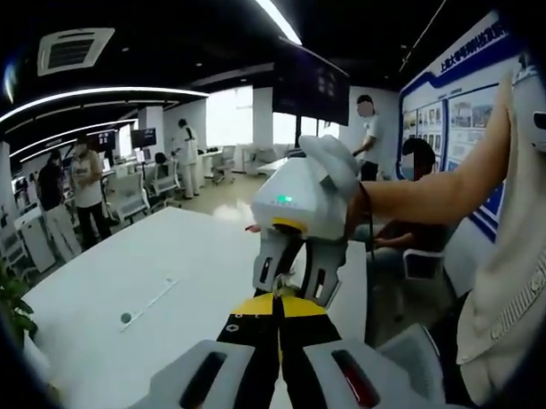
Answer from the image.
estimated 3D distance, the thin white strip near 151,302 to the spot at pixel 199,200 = 3.3 metres
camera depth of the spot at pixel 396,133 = 3.4 metres
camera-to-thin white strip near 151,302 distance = 0.4 metres
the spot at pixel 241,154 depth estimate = 4.8 metres
